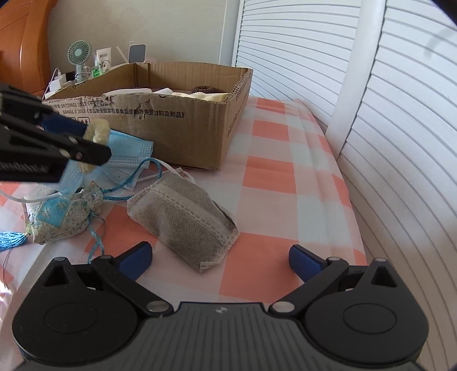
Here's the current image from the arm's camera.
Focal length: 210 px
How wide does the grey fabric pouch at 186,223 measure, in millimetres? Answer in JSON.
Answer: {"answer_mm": 51}
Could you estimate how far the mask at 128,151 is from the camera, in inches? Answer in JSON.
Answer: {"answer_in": 7.3}
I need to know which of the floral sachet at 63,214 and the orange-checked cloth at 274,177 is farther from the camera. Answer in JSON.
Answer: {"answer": "orange-checked cloth"}
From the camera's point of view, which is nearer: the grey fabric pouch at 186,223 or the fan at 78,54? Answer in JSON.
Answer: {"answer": "grey fabric pouch"}
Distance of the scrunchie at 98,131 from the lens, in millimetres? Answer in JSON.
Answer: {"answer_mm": 148}
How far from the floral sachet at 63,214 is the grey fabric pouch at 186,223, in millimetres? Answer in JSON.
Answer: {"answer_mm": 103}
